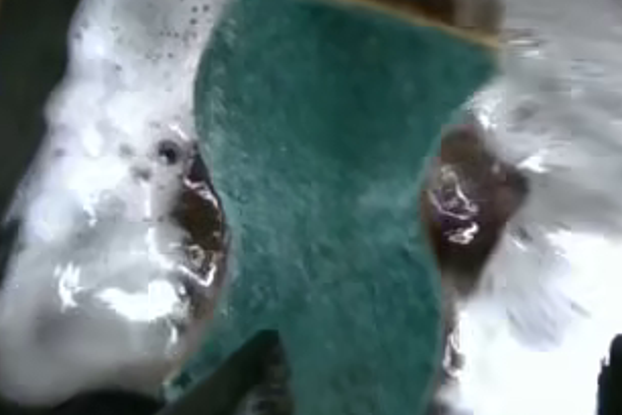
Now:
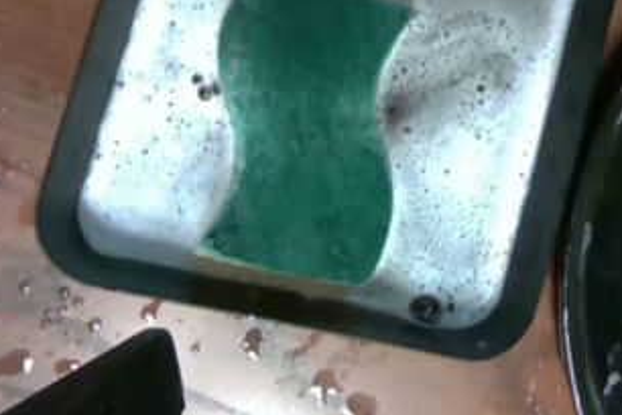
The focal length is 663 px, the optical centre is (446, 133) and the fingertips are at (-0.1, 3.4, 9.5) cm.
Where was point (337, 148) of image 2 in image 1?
[362, 262]
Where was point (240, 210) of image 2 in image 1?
[225, 342]
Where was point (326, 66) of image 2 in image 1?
[352, 145]
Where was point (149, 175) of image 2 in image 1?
[100, 277]
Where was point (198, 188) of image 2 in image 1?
[168, 301]
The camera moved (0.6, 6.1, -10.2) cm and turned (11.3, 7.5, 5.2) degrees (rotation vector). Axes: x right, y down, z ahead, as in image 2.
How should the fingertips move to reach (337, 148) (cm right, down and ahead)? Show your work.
Same point in image 1: (362, 262)
Lens distortion: small
Corrected for the turn = (362, 262) rotated by (-11.3, -7.5, -5.2) degrees = (283, 423)
Disparity in y = 423 − 148 = 275 px
Pixels from centre = 423 − 133 = 290 px
Depth = (focal length × move down − pixels from centre × move ahead) ÷ disparity = (663 × 6.1 − 290 × (-10.2)) ÷ 275 = (4044.3 − (-2958)) ÷ 275 = 7002.3 ÷ 275 = 25.5 cm
Right of the camera = (x − centre x) × depth ÷ focal length = (337 − 446) × 25.5 ÷ 663 = -4.2 cm
Down from the camera = (y − centre y) × depth ÷ focal length = (148 − 133) × 25.5 ÷ 663 = 0.6 cm
Offset = (right, down, depth) − fingertips = (-4.2, 0.6, 25.5) − (-0.1, 3.4, 9.5) = (-4.1, -2.8, 16.0) cm
Would closing now pinch that exact spot? no
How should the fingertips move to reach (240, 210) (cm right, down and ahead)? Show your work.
Same point in image 1: (225, 342)
Lens distortion: small
Corrected for the turn = (225, 342) rotated by (-11.3, -7.5, -5.2) degrees = (127, 542)
Disparity in y = 542 − 210 = 332 px
Pixels from centre = 542 − 133 = 409 px
Depth = (focal length × move down − pixels from centre × move ahead) ÷ disparity = (663 × 6.1 − 409 × (-10.2)) ÷ 332 = (4044.3 − (-4171.8)) ÷ 332 = 8216.1 ÷ 332 = 24.7 cm
Right of the camera = (x − centre x) × depth ÷ focal length = (240 − 446) × 24.7 ÷ 663 = -7.7 cm
Down from the camera = (y − centre y) × depth ÷ focal length = (210 − 133) × 24.7 ÷ 663 = 2.9 cm
Offset = (right, down, depth) − fingertips = (-7.7, 2.9, 24.7) − (-0.1, 3.4, 9.5) = (-7.6, -0.5, 15.2) cm
Would closing now pinch that exact spot? no
